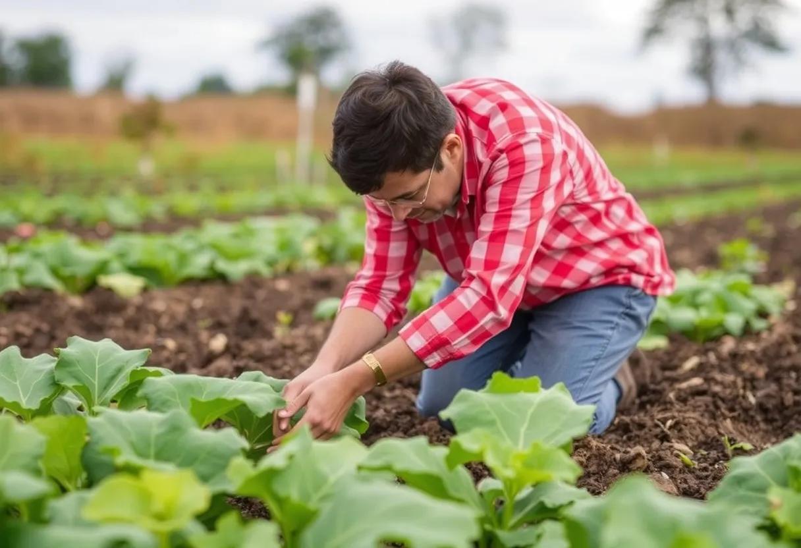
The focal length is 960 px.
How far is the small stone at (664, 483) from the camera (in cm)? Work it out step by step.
Edges: (654, 472), (676, 495)
Actual size ≈ 9.0 cm
Size in the image = √((676 - 654)² + (495 - 472)²) = 32 px
Distance from the camera = focal length · actual size / size in the image = 960 · 9.0 / 32 = 270.0 cm
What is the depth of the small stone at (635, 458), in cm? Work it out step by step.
Edges: (619, 459), (648, 459)
Actual size ≈ 9.1 cm
Size in the image = 648 - 619 = 29 px
Distance from the camera = focal length · actual size / size in the image = 960 · 9.1 / 29 = 301.2 cm
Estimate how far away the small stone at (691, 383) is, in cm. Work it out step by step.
Edges: (675, 387), (704, 379)
Actual size ≈ 12.8 cm
Size in the image = √((704 - 675)² + (387 - 379)²) = 30 px
Distance from the camera = focal length · actual size / size in the image = 960 · 12.8 / 30 = 409.6 cm
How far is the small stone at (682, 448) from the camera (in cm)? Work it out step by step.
Edges: (668, 443), (693, 453)
Actual size ≈ 9.0 cm
Size in the image = √((693 - 668)² + (453 - 443)²) = 27 px
Distance from the camera = focal length · actual size / size in the image = 960 · 9.0 / 27 = 320.0 cm
